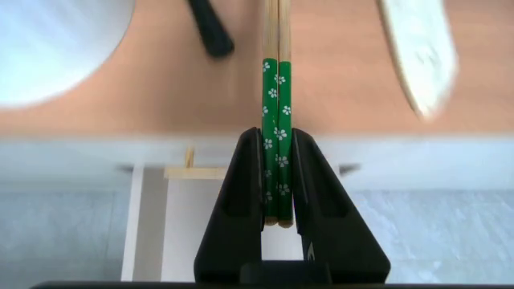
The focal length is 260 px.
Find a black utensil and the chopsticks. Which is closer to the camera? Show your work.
Black utensil: pixel (208, 29), depth: about 19.6 cm
Chopsticks: pixel (278, 95), depth: about 15.0 cm
Depths: 15.0 < 19.6
Closer: chopsticks
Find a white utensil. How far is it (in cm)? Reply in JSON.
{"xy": [418, 55], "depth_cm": 19.8}
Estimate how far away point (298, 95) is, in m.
0.199
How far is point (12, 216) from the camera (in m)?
0.924
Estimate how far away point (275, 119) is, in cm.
14.6
